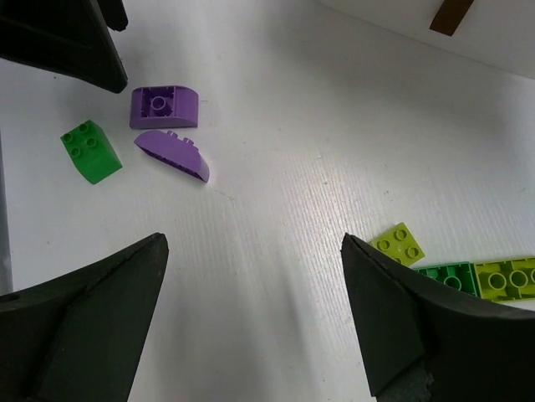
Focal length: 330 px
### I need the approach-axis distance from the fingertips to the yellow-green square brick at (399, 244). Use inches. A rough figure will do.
2 inches

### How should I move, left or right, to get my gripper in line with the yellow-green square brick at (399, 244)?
right

